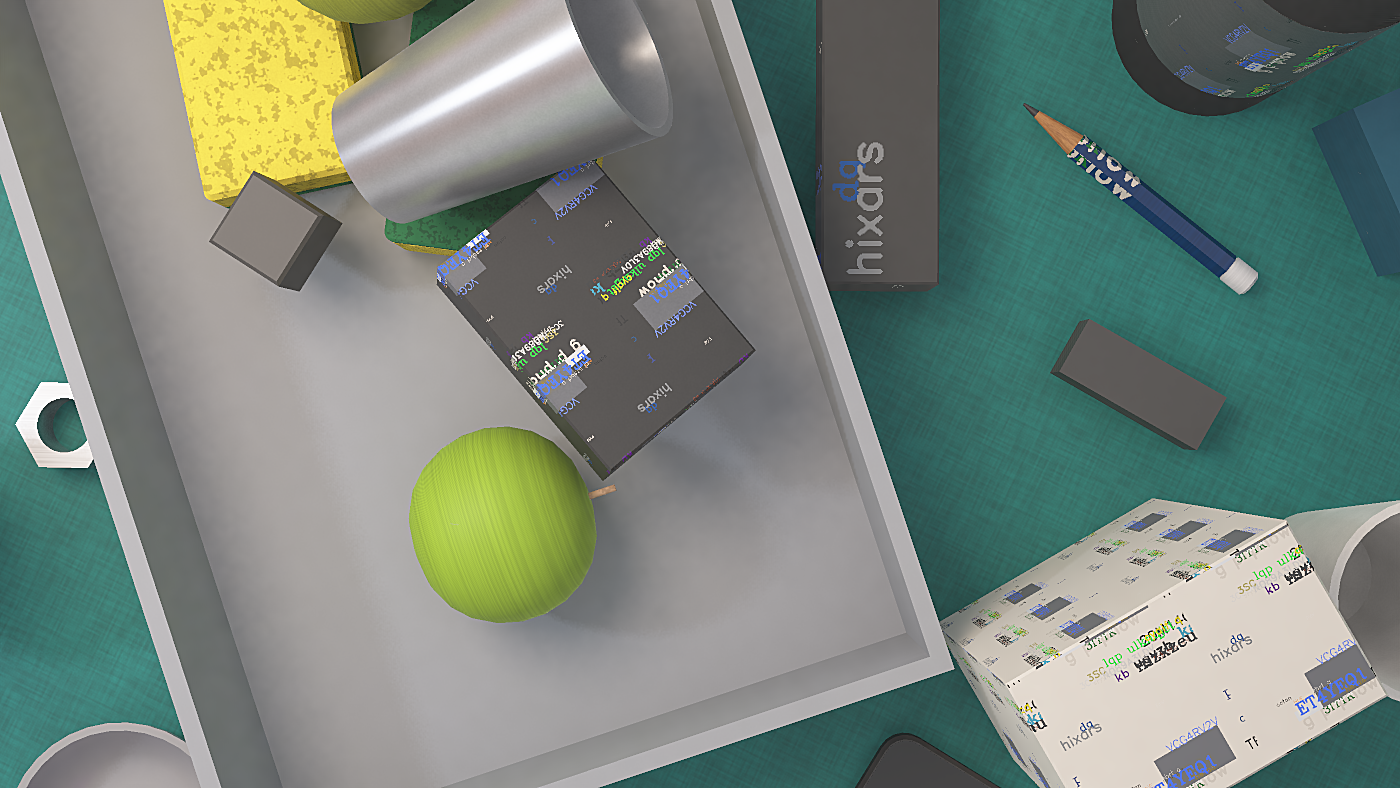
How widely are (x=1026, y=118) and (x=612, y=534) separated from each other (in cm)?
22.8

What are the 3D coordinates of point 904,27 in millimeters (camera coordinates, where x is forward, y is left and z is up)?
(668, -75, 135)

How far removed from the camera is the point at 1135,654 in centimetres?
54.0

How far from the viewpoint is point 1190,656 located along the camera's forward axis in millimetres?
540

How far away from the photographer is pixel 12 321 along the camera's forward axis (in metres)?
0.703

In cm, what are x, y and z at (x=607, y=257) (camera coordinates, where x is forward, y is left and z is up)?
(63.0, 3.2, 4.7)

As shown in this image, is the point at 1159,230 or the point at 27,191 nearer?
the point at 27,191

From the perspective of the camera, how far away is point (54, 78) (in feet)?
2.302

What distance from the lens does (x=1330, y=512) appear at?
25.63 inches

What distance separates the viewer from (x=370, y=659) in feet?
2.291

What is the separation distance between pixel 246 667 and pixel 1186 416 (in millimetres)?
372

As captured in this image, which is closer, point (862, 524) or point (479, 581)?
point (479, 581)

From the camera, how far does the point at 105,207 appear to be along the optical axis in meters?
0.701

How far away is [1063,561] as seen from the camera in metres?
0.678

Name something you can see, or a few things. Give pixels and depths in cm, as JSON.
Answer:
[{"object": "block", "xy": [275, 232], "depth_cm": 64.2}, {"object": "box", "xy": [593, 315], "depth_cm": 62.6}]

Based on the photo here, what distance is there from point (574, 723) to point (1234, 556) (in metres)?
0.272

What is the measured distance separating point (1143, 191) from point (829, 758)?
0.249 metres
